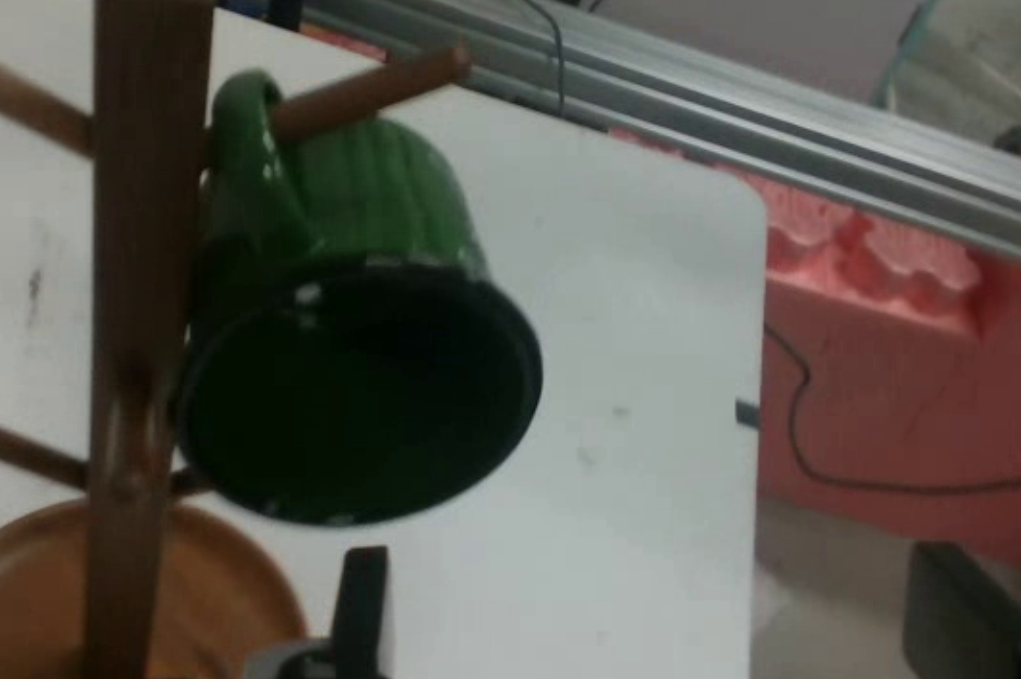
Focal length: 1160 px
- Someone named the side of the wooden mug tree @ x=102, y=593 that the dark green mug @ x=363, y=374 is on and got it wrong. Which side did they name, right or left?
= left
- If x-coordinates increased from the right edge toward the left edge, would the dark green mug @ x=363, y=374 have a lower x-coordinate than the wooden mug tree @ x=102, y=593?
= yes
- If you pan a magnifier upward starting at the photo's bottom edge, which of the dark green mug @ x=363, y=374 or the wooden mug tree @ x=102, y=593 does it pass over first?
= the wooden mug tree
